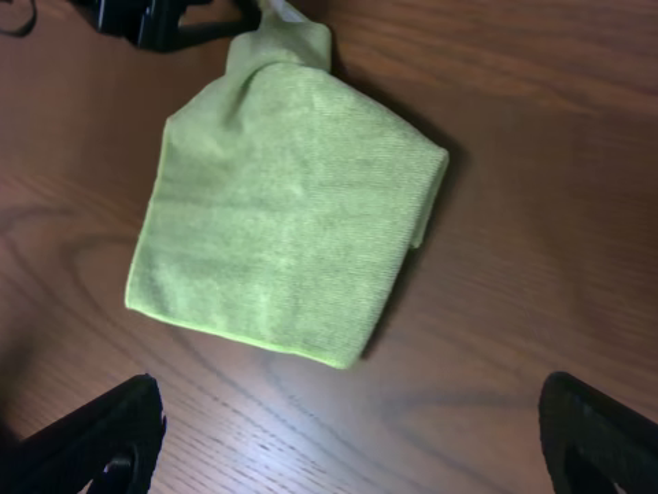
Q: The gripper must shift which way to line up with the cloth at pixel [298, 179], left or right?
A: Left
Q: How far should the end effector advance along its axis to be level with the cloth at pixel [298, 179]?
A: 237 millimeters
